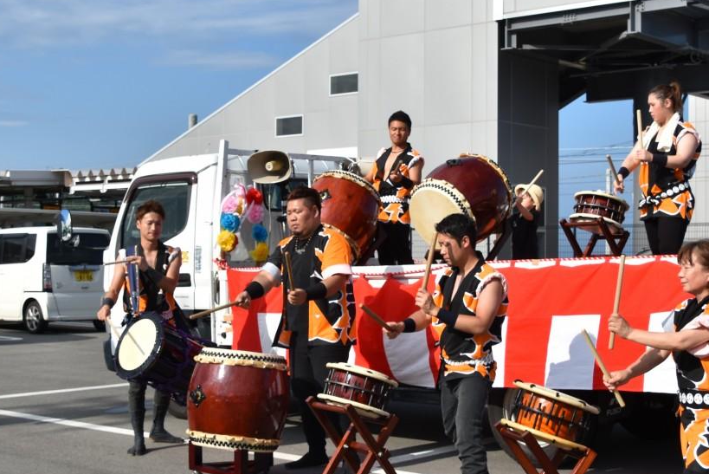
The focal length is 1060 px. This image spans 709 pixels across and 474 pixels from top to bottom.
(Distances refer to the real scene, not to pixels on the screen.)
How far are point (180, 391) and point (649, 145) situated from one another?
3906 mm

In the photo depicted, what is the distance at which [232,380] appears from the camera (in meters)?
6.93

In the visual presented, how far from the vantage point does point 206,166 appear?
10.1 meters

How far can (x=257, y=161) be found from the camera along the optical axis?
9930 mm

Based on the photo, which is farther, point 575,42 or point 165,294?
point 575,42

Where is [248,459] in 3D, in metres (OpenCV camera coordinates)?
(-0.74, 1.56, 7.39)

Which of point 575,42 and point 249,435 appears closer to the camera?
point 249,435

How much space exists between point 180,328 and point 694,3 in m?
16.6

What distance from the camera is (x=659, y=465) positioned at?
25.3 feet

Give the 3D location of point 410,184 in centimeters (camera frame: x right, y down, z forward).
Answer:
(48, -45, 902)

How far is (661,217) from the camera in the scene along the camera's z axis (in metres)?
7.68

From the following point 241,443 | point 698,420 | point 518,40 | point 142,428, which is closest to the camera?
point 698,420

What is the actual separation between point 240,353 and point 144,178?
4.15 meters

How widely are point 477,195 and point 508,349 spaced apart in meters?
1.27

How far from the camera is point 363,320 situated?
27.0 feet

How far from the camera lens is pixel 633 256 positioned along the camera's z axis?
6986 mm

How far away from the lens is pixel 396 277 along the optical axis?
7.91m

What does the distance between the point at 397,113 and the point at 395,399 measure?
2.50 meters

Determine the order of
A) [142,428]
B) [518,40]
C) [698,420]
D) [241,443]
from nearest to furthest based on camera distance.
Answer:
[698,420] < [241,443] < [142,428] < [518,40]

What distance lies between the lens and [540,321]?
7.03 metres

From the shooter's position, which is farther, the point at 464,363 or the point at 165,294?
the point at 165,294

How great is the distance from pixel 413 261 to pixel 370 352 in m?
1.53

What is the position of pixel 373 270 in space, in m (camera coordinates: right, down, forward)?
(0.15, 0.26, 8.08)
